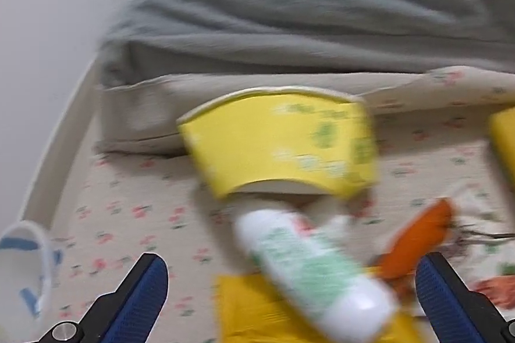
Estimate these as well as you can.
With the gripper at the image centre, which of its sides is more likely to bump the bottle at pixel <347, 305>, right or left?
Right
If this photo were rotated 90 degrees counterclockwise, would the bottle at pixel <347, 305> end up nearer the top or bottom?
Top
